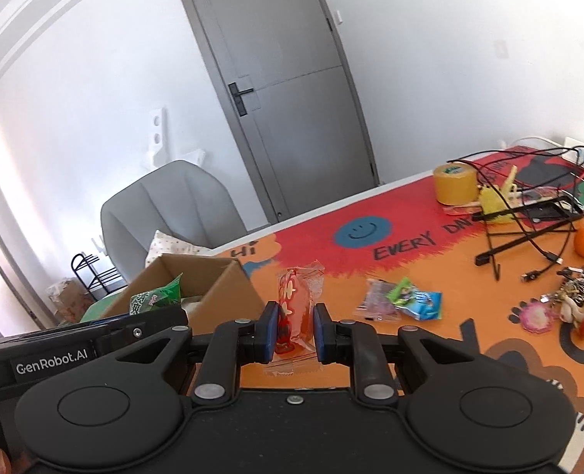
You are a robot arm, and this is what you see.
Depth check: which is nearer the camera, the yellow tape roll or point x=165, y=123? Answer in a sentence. I'd say the yellow tape roll.
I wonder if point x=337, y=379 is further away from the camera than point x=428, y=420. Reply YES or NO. YES
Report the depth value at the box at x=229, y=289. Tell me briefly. Estimated at 292 mm.
